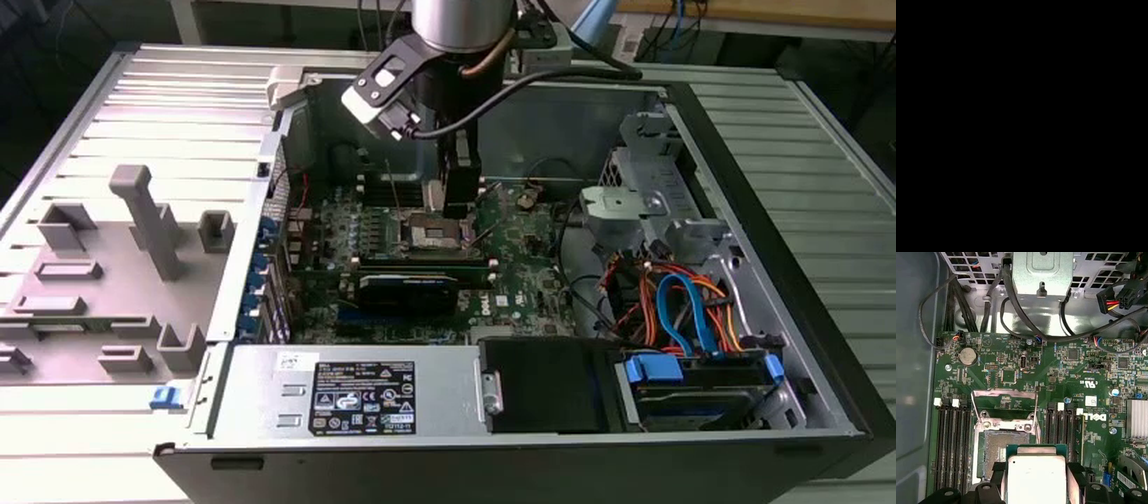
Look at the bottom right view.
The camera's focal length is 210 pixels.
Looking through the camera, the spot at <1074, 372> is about 24.4 centimeters away.
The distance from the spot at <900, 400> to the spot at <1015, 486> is 12.5 centimeters.
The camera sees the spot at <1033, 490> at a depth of 14.7 centimeters.
